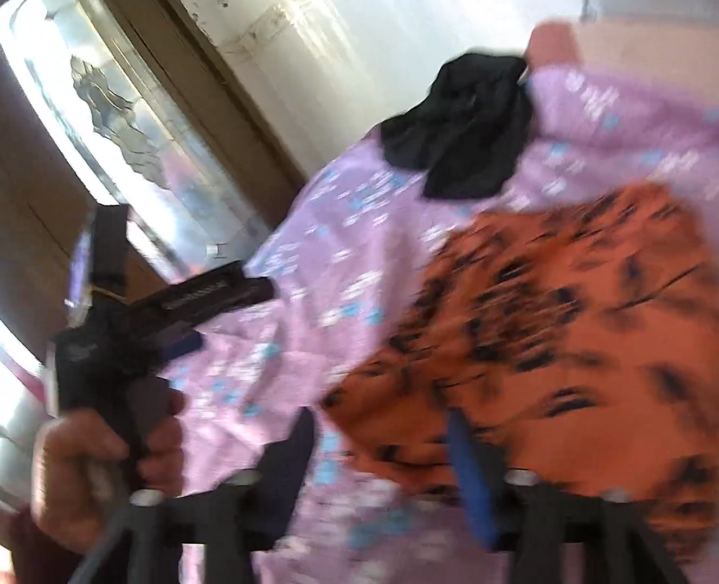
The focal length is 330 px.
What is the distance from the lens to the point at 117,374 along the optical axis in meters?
0.149

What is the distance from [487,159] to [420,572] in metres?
0.483

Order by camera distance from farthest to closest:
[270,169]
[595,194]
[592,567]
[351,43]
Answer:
1. [270,169]
2. [351,43]
3. [595,194]
4. [592,567]

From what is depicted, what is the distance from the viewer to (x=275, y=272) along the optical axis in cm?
54.0

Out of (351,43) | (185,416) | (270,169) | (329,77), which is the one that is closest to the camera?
(185,416)

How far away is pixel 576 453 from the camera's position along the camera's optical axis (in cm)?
11.0

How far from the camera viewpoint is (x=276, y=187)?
108.5cm

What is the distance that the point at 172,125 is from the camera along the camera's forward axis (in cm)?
80.0

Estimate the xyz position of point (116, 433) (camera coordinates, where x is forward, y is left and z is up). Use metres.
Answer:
(0.133, 0.134, -0.071)

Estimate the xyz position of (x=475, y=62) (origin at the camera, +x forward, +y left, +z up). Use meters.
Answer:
(0.487, -0.206, 0.439)

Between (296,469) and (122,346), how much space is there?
0.118 metres

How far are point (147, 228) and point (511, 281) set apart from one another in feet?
3.027

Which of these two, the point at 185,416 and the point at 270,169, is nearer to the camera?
the point at 185,416

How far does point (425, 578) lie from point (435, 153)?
49.6cm

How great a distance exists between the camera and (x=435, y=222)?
0.409m

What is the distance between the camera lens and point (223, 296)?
0.186 meters

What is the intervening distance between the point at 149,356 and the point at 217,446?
0.614 ft

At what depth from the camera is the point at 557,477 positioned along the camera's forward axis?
108 millimetres

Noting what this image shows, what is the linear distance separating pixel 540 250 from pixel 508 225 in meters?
0.047

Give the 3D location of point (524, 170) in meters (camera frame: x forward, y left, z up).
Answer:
(0.392, -0.220, 0.171)

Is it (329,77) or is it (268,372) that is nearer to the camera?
(268,372)

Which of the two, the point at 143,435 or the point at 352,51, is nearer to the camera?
the point at 143,435

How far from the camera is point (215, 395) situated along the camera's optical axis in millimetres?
363
